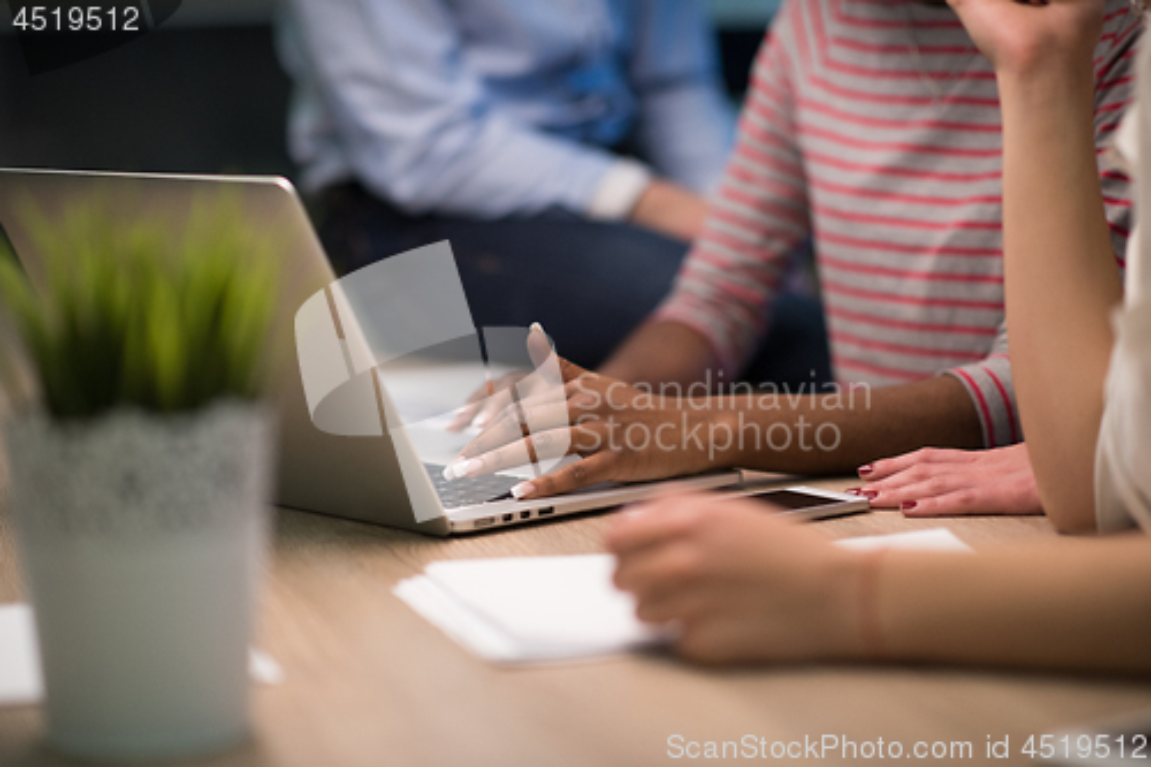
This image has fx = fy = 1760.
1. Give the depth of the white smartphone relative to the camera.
roughly 1.149 m
